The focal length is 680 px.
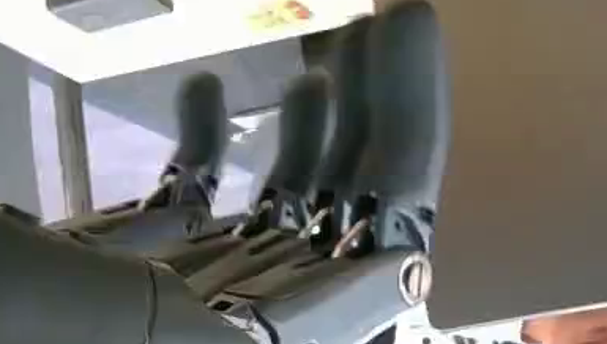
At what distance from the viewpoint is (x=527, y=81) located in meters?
0.322

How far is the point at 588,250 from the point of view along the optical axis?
0.945 feet

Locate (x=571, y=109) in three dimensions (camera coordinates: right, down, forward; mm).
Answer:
(128, -29, 312)

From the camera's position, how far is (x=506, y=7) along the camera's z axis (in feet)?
1.109

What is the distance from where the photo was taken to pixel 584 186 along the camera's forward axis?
0.298 metres

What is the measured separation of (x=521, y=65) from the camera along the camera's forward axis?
32.6 cm

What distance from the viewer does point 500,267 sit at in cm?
29.6

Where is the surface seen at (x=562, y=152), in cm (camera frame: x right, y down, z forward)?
(12.0, -0.9, 30.6)

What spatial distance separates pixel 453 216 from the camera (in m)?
0.309

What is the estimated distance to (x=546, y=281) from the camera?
0.288m

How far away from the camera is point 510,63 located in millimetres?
328
